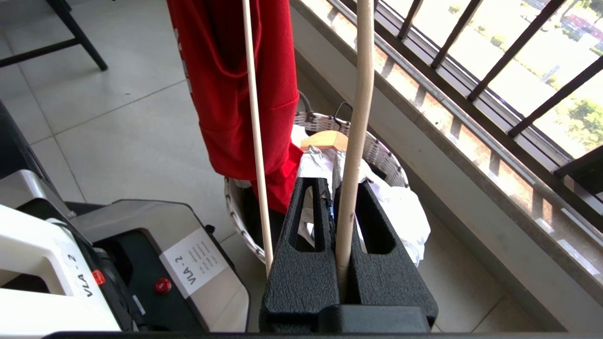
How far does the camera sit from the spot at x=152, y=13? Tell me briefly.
Close to 1.313 m.
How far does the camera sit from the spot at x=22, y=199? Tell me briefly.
Close to 0.405 m.
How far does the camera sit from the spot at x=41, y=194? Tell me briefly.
Close to 0.416 m.
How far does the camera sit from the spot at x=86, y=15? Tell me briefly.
Close to 1.271 m.
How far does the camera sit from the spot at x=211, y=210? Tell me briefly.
Close to 0.942 m.
